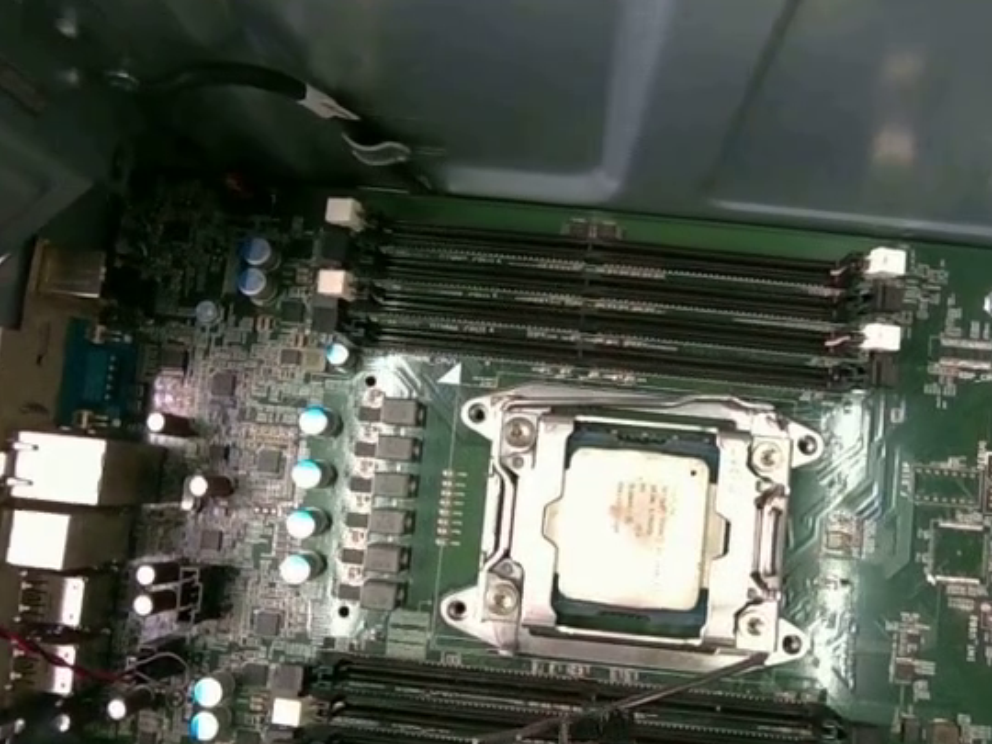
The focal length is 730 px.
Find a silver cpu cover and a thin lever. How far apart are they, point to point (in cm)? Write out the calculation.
Silver cpu cover: at (517, 522), depth ≈ 20.2 cm
Thin lever: at (680, 687), depth ≈ 19.9 cm
Difference in the image plane ≈ 6.4 cm
Depth difference = 20.2 - 19.9 = 0.3 cm
Distance = √(difference in the image plane² + depth difference²) = √(6.4² + 0.3²) = 6.4 cm
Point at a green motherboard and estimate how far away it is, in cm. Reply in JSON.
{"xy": [958, 597], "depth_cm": 20.3}
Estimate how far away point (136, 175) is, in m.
0.216
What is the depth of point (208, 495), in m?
0.200
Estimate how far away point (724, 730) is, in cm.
19.9
